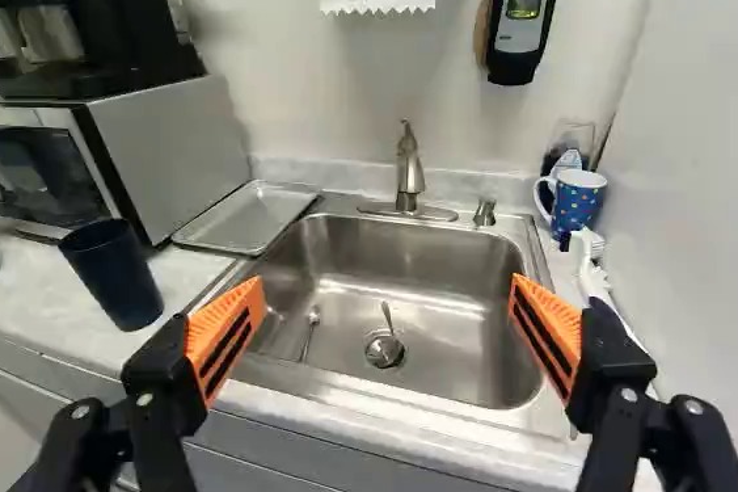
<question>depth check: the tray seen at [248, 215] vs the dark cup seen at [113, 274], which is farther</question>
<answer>the tray</answer>
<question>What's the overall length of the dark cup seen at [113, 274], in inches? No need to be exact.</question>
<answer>It measures roughly 7 inches.</answer>
